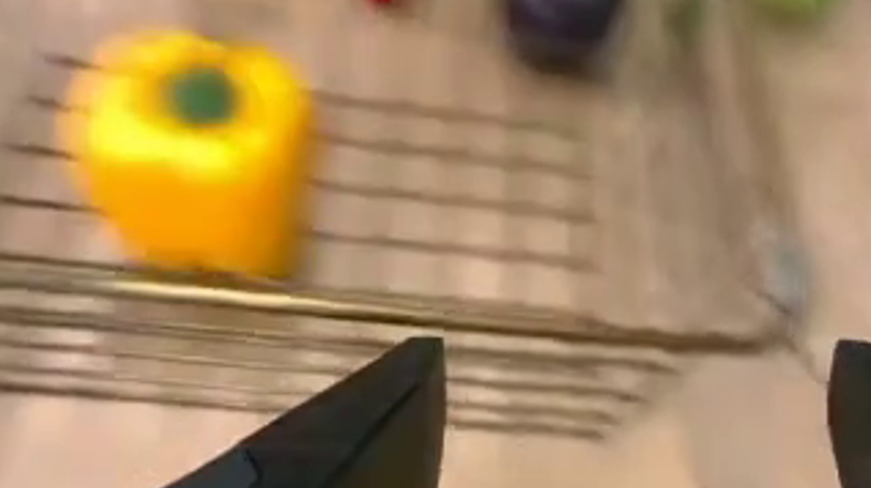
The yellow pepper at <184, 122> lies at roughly 27.8 cm from the camera.
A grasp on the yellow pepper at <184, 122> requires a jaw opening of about 7.3 cm.
